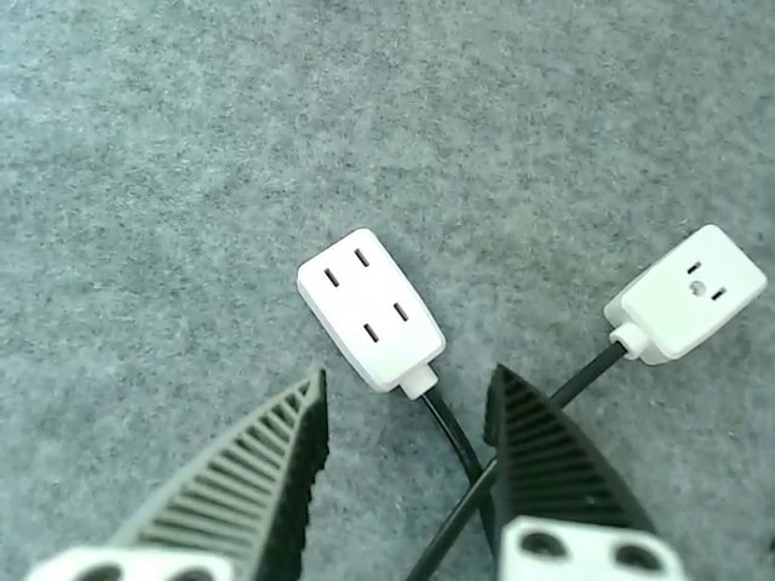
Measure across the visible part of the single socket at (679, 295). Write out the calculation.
Real size ≈ 2.4 cm
Endpoints: (655, 264), (710, 334)
Size in the image = sqrt((710 - 655)^2 + (334 - 264)^2) = 89 px
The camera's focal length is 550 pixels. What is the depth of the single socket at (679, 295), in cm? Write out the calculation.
Depth = focal length * real size / size in the image = 550 * 2.4 / 89 = 14.8 cm
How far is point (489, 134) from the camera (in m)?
0.183
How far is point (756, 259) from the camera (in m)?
0.183
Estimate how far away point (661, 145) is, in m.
0.189
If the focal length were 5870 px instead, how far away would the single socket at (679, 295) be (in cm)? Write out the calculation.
Depth = focal length * real size / size in the image = 5870 * 2.4 / 89 = 158.3 cm
